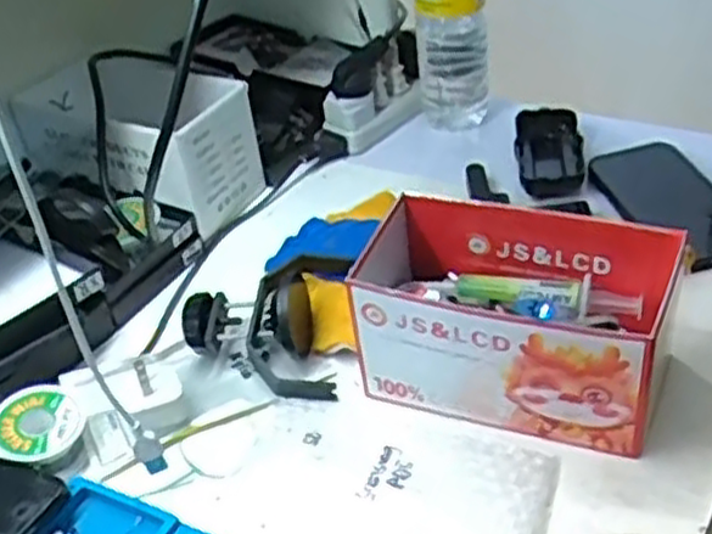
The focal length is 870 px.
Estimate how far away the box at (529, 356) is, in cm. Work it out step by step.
Endpoints: (347, 281), (667, 343)
Real span ≈ 19.3 cm
Apparent span = √((667 - 347)² + (343 - 281)²) = 326 px
Depth = focal length × real span / apparent span = 870 × 19.3 / 326 = 51.5 cm
